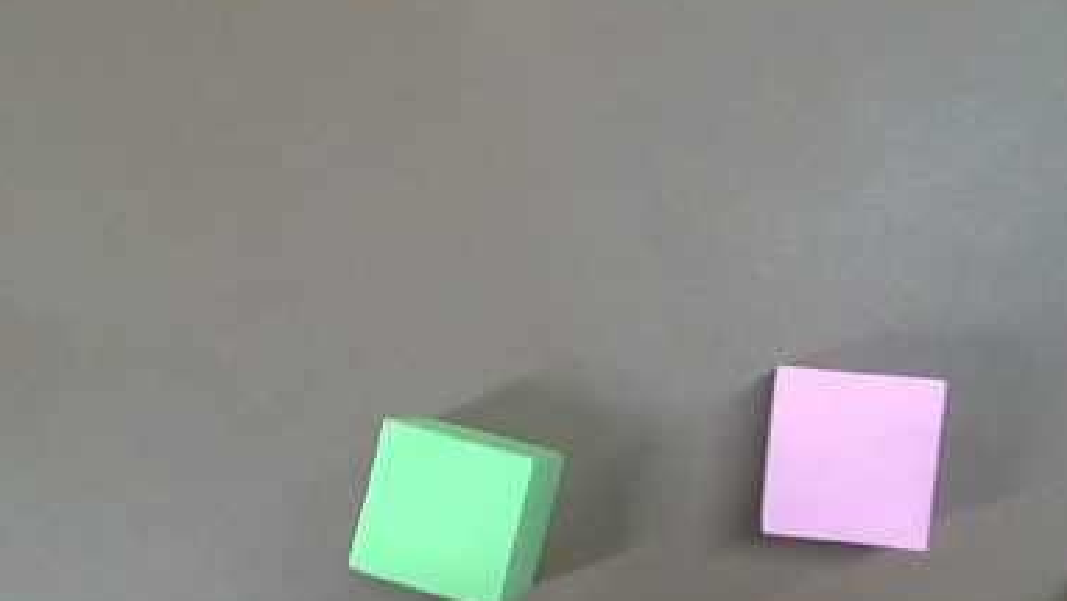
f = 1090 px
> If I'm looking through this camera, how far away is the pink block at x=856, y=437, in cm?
37.9 cm
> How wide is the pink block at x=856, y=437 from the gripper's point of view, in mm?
58 mm
